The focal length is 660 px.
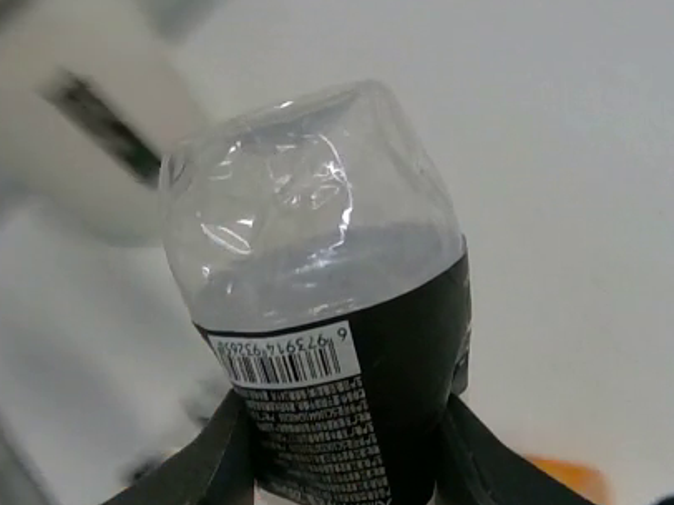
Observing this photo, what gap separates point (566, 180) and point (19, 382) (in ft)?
1.618

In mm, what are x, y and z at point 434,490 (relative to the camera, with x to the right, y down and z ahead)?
(17, 43, 113)

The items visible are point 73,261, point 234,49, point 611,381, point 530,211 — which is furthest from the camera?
point 234,49

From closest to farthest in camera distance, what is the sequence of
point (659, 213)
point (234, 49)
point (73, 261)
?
point (659, 213) → point (73, 261) → point (234, 49)

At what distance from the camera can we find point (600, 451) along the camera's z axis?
14.74 inches

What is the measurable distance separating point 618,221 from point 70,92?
1.279 feet

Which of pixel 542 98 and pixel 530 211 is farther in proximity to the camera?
pixel 542 98

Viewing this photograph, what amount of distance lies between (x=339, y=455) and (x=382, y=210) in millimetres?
40

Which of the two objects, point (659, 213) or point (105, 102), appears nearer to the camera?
point (659, 213)

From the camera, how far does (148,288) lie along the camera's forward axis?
1.899ft

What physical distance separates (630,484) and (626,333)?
0.095 meters

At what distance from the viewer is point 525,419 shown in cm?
40.1

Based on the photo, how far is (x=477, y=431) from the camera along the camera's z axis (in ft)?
0.373

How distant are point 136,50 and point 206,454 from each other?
0.454 metres

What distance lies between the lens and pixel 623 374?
0.393 metres

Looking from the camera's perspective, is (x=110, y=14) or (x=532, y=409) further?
(x=110, y=14)

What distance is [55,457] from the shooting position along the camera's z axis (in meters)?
0.522

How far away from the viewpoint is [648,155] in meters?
0.467

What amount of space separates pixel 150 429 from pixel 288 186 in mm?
443

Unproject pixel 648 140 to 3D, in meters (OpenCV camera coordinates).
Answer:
(0.226, -0.081, 0.473)

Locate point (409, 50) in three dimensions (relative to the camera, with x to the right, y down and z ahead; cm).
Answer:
(6.7, -18.4, 61.4)

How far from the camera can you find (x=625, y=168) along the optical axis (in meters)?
0.468

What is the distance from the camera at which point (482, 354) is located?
17.05 inches
